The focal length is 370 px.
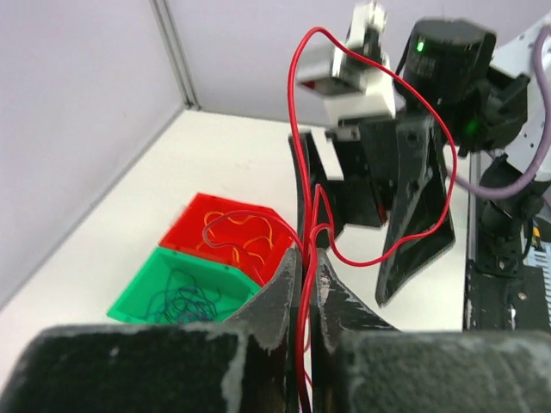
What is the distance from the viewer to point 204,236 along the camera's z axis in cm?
64.8

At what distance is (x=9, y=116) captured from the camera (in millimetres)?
625

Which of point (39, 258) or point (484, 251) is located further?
point (39, 258)

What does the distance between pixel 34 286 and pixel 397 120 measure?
66.9cm

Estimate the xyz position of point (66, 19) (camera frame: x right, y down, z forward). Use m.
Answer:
(-0.363, -0.328, 0.686)

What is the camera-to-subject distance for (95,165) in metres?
0.80

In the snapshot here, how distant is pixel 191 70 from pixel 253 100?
0.17 m

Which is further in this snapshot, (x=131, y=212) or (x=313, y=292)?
(x=131, y=212)

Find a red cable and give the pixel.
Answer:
[304, 310]

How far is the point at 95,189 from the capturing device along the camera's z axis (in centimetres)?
80.4

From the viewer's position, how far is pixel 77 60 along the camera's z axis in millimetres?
718

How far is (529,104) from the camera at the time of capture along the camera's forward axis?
1.130 ft

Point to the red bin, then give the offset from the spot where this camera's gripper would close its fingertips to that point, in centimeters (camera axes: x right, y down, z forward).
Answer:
(186, 231), offset (-15.6, 2.1, 47.4)

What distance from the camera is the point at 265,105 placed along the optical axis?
3.214ft

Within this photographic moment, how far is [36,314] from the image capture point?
62.7 cm

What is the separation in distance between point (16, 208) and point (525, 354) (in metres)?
0.78

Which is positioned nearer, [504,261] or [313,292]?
[313,292]

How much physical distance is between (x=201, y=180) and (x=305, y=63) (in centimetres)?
55.9

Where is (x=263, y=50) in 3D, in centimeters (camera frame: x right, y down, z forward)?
(-2.5, -36.1, 86.5)
